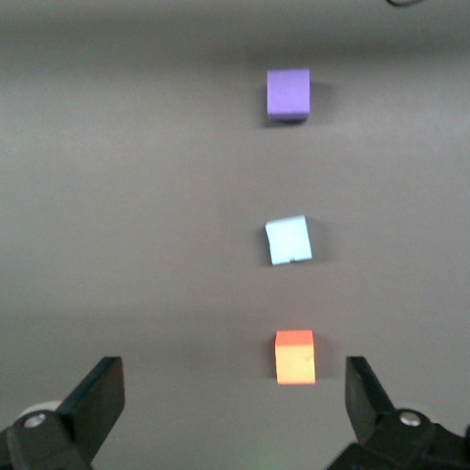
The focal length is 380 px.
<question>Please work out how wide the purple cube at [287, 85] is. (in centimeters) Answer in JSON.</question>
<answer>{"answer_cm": 6.1}</answer>
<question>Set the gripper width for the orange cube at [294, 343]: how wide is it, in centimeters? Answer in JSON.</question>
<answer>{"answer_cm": 6.0}</answer>
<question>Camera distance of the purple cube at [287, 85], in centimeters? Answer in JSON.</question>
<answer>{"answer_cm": 55.1}</answer>
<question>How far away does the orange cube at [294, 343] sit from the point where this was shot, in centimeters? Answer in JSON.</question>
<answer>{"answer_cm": 61.1}</answer>
